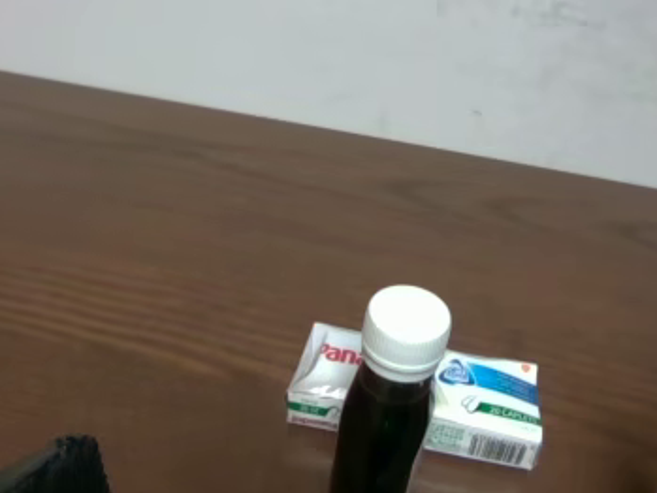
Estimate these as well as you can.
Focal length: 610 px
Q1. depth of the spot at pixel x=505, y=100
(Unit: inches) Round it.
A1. ~23in

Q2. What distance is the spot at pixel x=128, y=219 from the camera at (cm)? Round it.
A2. ~45cm

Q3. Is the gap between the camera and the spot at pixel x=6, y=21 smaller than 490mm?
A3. no

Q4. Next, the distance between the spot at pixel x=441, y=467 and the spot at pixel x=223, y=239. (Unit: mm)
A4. ~227mm

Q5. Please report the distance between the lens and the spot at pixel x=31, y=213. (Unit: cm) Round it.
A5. ~45cm

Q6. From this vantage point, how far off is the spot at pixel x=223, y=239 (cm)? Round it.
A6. ~44cm

